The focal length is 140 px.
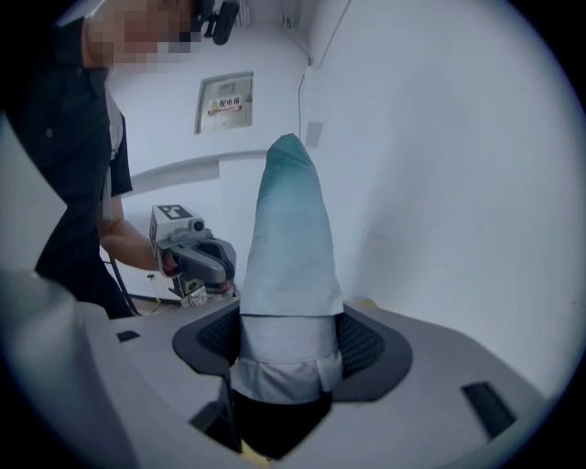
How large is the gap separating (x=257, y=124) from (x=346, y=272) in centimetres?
117.3

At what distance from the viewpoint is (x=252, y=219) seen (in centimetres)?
111.2

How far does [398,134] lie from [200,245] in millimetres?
570

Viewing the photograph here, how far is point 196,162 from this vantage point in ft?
3.12

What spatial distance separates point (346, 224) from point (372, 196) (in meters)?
0.21

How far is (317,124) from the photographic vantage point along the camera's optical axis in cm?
79.5

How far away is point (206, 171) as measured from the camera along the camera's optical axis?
3.296 ft

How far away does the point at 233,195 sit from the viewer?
3.421ft

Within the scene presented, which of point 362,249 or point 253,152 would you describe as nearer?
point 362,249

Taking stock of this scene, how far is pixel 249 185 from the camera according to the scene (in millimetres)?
1032

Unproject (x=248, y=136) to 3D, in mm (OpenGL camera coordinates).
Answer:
(-332, 707, -884)

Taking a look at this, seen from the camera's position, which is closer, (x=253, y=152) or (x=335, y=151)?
(x=335, y=151)

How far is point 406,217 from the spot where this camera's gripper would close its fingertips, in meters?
0.41

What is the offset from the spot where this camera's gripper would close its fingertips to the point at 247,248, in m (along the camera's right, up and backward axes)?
(-0.396, -0.096, -1.077)

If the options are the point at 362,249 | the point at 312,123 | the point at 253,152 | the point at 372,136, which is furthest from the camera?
the point at 253,152

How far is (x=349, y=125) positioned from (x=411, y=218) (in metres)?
0.49

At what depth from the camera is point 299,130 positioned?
0.92m

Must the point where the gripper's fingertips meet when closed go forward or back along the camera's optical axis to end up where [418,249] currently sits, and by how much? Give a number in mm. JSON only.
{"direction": "forward", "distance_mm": 191}

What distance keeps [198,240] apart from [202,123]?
121.1 centimetres

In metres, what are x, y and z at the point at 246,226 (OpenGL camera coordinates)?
(-0.392, 0.043, -1.129)

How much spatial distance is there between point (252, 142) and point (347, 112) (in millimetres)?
695

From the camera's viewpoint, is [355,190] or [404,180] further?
[355,190]

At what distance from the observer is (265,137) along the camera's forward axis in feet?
2.96

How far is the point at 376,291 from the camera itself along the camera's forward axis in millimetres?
465

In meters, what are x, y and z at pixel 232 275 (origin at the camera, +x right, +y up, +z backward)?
(-0.082, -0.058, -0.171)

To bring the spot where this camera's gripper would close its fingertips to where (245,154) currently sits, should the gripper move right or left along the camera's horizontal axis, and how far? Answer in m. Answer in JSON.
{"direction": "left", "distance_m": 0.355}

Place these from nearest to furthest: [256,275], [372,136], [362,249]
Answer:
[256,275] < [372,136] < [362,249]
